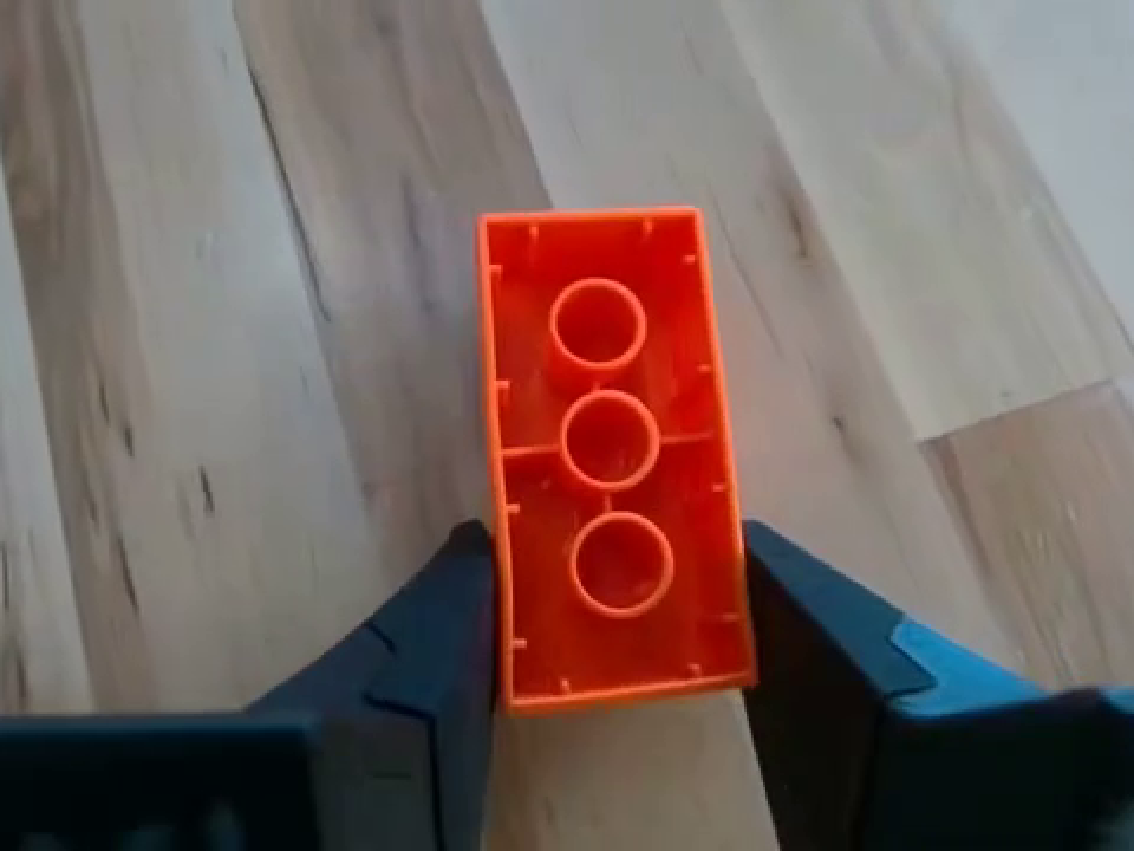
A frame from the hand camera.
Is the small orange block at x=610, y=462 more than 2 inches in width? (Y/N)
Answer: N
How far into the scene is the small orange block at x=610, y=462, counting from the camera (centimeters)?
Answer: approximately 10.0 centimeters
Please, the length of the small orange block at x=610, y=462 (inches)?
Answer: approximately 2.4 inches
